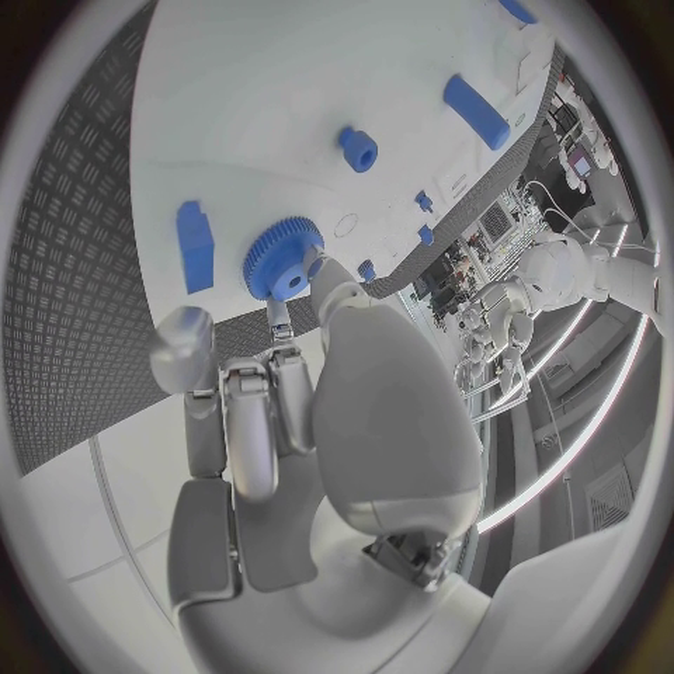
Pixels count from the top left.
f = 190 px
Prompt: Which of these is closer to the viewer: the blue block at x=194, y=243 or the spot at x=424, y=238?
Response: The blue block at x=194, y=243.

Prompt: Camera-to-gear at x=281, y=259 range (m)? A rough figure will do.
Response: 0.11 m.

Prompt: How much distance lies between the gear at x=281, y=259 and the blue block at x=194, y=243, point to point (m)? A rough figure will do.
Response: 0.06 m.

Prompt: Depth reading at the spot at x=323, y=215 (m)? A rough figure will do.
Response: 0.13 m.

